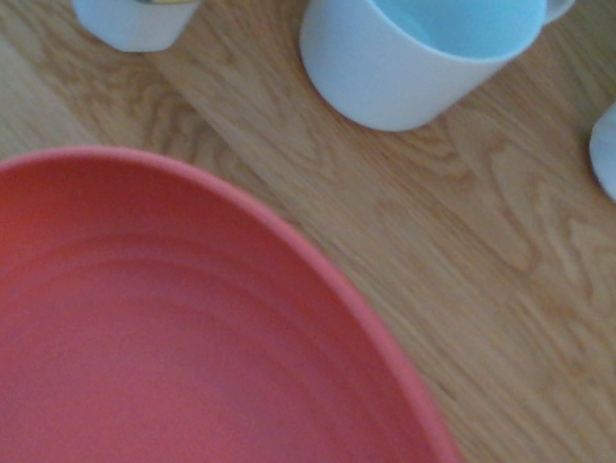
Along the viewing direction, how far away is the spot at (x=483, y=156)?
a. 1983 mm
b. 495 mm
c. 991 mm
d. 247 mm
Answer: b.
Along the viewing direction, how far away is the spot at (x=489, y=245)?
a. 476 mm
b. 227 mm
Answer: a.
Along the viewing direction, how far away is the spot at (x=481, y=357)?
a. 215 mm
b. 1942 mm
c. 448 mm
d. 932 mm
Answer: c.
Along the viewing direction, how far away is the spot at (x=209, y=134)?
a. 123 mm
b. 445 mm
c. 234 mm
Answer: b.
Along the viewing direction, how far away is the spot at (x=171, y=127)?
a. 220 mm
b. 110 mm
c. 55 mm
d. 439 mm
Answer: d.
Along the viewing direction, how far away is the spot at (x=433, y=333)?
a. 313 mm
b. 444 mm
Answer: b.
